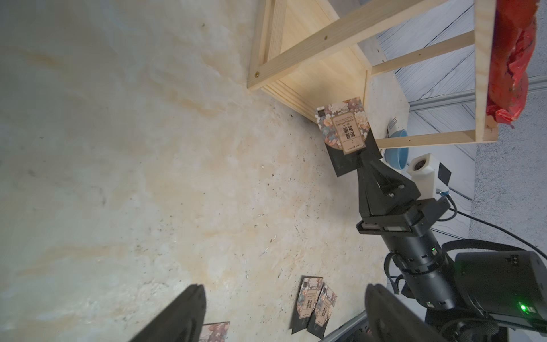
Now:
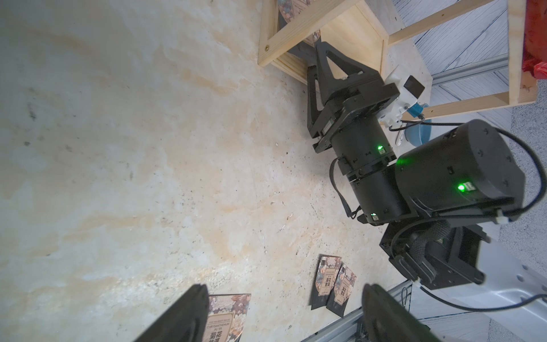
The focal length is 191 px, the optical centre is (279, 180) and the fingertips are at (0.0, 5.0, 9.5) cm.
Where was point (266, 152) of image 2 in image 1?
[251, 174]
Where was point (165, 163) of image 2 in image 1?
[144, 187]
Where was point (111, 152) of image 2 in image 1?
[82, 176]
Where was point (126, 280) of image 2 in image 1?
[89, 317]
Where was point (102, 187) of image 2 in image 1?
[69, 214]
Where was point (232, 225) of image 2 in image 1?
[213, 250]
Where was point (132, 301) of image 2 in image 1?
[95, 340]
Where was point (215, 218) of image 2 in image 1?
[195, 243]
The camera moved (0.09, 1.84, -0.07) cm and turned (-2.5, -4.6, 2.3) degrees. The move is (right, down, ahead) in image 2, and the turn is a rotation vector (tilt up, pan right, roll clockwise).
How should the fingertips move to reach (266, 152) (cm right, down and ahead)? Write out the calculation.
In image 1: (251, 174)
Lens distortion: small, but non-square pixels can throw off triangulation
Estimated depth ≈ 25.9 cm
Right of the camera ≈ -1.9 cm
Down from the camera ≈ -3.7 cm
Offset = (right, down, depth) - fingertips = (-1.9, -3.7, 25.9) - (0.0, 5.0, 9.5) = (-1.9, -8.7, 16.4) cm
Is that point where the fingertips would close? no
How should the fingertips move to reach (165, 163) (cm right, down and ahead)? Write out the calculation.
In image 1: (144, 187)
Lens distortion: small
Without the rotation = (144, 187) rotated by (2.5, 4.6, -2.3) degrees = (166, 183)
Parallax in y = 183 - 163 = 20 px
Pixels from centre = 183 - 180 = 3 px
Depth = (focal length * move down - pixels from centre * move ahead) / parallax = (191 * 1.84 - 3 * (-0.07)) / 20 = (351.44 - (-0.21)) / 20 = 351.65 / 20 = 17.6 cm
Right of the camera = (x - centre x) * depth / focal length = (165 - 279) * 17.6 / 191 = -10.5 cm
Down from the camera = (y - centre y) * depth / focal length = (163 - 180) * 17.6 / 191 = -1.6 cm
Offset = (right, down, depth) - fingertips = (-10.5, -1.6, 17.6) - (0.0, 5.0, 9.5) = (-10.5, -6.6, 8.1) cm
Is that point where the fingertips would close? no
